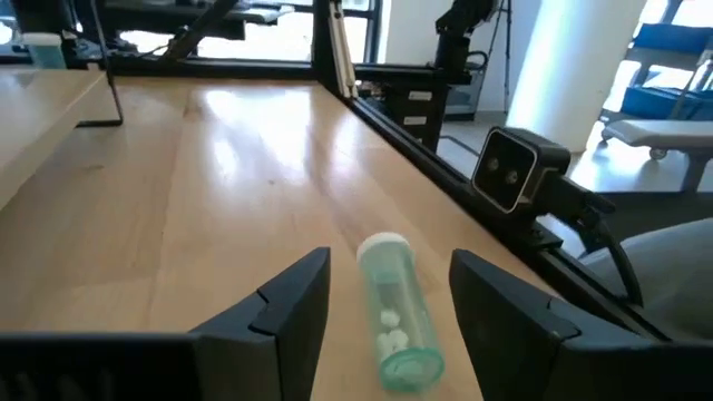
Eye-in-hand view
Input: how far is the white cap seen at <33, 38> off the gripper centerline, left or right? A rough figure will do. Write numbers in words.
Output: three hundred nine millimetres to the left
Input: Find the distance between the white cap seen at <33, 38> and the camera. A rough figure will do. Write numbers in words.
Output: three hundred twenty-seven millimetres
Input: How far are the tips of the gripper jaws from the greenish medicine bottle seen at <409, 358>? A rough figure will do. Write numbers in words.
Output: thirty-eight millimetres
